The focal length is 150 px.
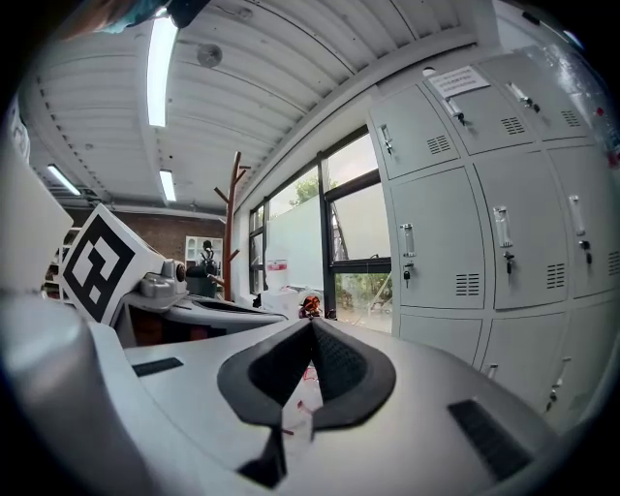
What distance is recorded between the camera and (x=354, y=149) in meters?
1.51

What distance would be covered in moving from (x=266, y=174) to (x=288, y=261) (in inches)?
70.22

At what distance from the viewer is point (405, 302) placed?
0.42 metres

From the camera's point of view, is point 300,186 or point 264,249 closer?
point 300,186

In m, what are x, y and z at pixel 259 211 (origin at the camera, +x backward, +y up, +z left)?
(-3.409, 0.852, 1.284)

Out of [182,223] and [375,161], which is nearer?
[375,161]

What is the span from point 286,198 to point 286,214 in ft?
1.09

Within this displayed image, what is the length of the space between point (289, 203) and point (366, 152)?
1.47 m

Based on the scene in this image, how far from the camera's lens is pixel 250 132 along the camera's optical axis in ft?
5.36

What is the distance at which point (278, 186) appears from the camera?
2653 millimetres

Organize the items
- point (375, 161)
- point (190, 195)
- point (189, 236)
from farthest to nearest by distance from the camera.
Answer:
point (189, 236) → point (190, 195) → point (375, 161)

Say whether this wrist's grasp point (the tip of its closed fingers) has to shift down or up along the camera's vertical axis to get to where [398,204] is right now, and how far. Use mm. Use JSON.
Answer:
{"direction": "up", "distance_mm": 198}

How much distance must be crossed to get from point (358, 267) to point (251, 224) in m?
3.16

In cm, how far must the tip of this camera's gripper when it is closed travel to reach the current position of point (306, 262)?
189.1

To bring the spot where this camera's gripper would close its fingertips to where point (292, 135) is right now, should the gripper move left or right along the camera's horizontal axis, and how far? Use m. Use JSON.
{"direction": "left", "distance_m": 0.251}

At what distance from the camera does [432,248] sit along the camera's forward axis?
0.37m

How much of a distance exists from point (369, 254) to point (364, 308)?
1.815ft

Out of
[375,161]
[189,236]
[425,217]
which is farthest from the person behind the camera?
[189,236]

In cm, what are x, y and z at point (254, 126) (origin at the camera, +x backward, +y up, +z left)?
(-155.4, 159.9, 76.4)

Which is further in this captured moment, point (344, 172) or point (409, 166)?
point (344, 172)

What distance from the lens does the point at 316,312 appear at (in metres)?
1.48

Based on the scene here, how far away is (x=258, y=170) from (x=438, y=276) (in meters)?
2.92

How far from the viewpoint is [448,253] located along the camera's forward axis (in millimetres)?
336

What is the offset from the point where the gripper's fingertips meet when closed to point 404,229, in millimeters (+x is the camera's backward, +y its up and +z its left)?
(-333, 111, -315)

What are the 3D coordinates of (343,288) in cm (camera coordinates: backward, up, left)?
(-156.9, -46.1, -34.9)

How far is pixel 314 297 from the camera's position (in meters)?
1.53

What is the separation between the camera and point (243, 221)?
11.689 feet
